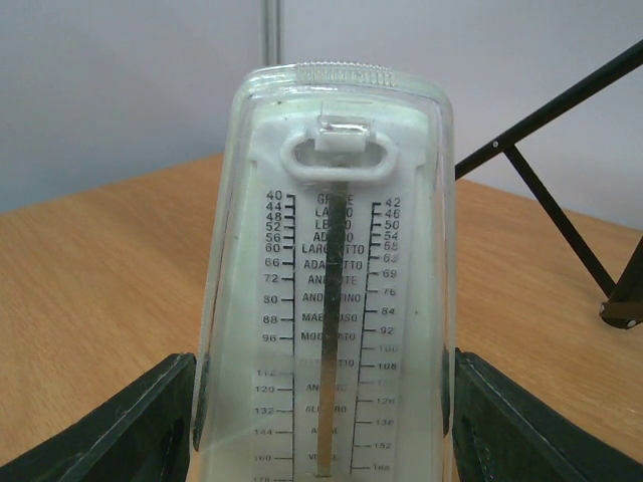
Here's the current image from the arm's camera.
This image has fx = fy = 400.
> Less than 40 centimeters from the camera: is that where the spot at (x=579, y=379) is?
Yes.
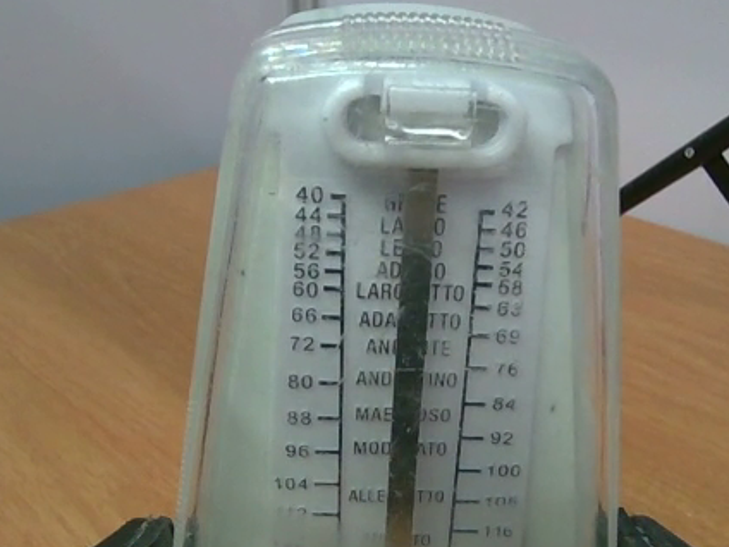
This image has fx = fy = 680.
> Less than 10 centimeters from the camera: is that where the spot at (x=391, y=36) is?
Yes.
